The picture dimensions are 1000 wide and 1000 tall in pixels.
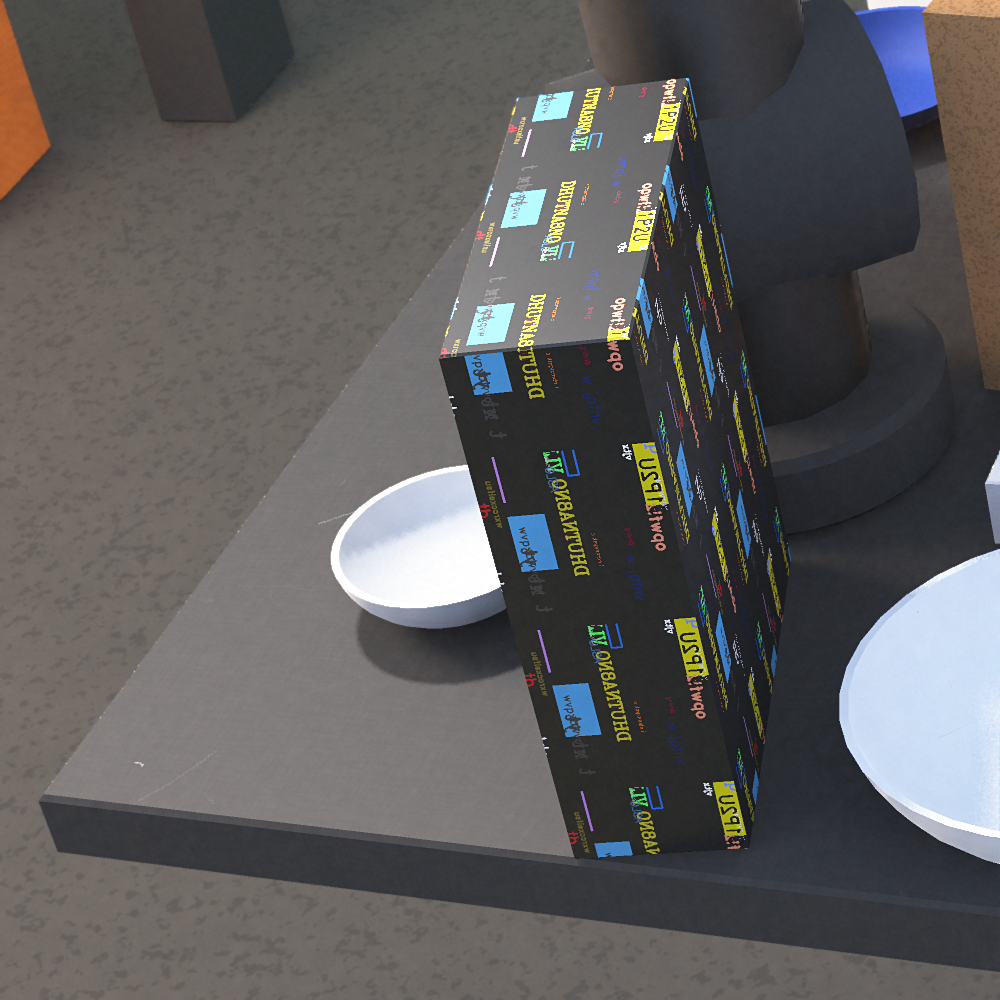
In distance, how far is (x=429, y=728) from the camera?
1.280 metres

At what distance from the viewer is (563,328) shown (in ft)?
3.546

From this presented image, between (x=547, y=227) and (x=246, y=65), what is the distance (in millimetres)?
2459

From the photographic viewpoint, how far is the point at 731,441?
1.217 metres

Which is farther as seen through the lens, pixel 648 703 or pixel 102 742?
pixel 102 742

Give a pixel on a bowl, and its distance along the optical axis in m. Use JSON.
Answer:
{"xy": [420, 554], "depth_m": 1.364}

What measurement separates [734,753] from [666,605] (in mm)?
73

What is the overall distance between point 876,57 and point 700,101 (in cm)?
6.8

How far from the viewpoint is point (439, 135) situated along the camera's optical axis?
342.9 cm

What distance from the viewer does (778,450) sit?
1315 millimetres

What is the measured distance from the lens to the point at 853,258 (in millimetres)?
1297

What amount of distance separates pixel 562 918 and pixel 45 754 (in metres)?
0.506

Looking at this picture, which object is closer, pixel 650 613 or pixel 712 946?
pixel 650 613

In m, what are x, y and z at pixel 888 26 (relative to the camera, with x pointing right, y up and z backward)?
(0.181, 0.221, -1.613)

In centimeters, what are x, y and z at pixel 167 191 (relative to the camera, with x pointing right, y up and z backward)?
(-33.2, 30.8, -345.8)

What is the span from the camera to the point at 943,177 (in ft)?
4.998

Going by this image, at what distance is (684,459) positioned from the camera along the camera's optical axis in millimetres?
1134

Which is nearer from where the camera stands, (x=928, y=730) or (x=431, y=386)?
(x=928, y=730)
